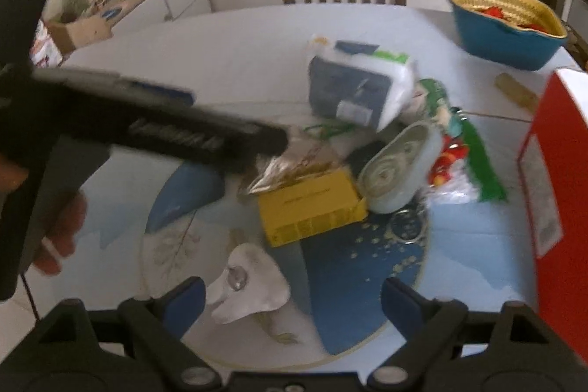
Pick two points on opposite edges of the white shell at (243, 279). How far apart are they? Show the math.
Actual span ≈ 4.9 cm
Endpoints: (234, 247), (253, 314)
Span in pixels = √((253 - 234)² + (314 - 247)²) = 70 px
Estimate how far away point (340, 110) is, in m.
0.282
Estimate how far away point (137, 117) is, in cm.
11.1
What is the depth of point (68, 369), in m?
0.048
